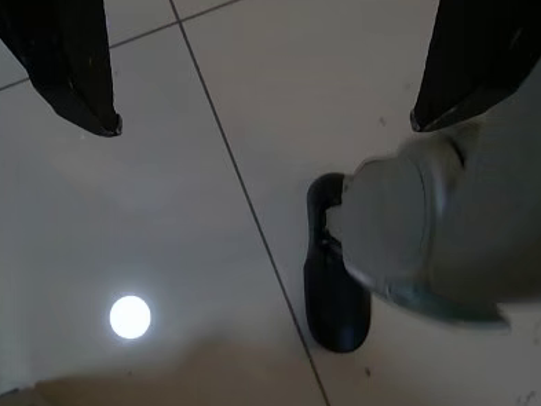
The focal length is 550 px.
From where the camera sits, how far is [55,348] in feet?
1.934

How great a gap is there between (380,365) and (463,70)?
0.551m

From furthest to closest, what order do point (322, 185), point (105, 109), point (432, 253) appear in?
1. point (322, 185)
2. point (432, 253)
3. point (105, 109)

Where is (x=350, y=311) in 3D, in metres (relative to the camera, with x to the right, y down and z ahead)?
(0.080, 0.112, 0.573)

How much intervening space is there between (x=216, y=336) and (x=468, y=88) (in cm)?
54.2

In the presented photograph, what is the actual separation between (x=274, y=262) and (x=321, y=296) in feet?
0.220

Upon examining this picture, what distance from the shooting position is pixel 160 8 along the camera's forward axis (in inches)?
24.52

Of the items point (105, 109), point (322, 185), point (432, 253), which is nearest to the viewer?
point (105, 109)

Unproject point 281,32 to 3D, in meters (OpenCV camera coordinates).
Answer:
(0.011, -0.194, 0.619)

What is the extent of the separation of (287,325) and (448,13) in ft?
1.747

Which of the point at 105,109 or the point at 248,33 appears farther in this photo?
the point at 248,33

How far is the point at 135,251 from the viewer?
607mm

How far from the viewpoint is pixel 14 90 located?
61.7 centimetres

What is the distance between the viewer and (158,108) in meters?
0.612

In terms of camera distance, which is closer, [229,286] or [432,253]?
[432,253]

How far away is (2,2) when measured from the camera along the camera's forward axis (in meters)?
0.068

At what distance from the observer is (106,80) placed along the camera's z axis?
99 mm

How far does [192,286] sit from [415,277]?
0.367 meters

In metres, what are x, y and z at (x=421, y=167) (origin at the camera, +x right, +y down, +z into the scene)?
(0.073, -0.018, 0.273)

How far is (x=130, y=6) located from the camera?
62.4cm

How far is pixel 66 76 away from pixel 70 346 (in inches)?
22.60

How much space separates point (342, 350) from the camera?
58.0 centimetres

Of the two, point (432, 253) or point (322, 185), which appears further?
point (322, 185)
